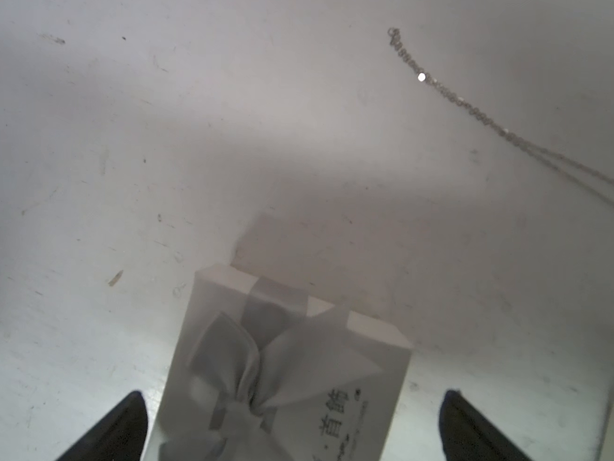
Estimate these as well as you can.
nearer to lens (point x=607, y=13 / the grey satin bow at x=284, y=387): The grey satin bow at x=284, y=387
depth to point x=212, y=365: 0.10 metres
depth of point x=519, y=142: 0.14 metres
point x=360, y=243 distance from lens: 0.14 metres
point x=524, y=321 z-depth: 0.14 metres
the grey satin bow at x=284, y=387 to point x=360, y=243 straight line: 0.06 metres
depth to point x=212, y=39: 0.14 metres
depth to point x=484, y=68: 0.14 metres
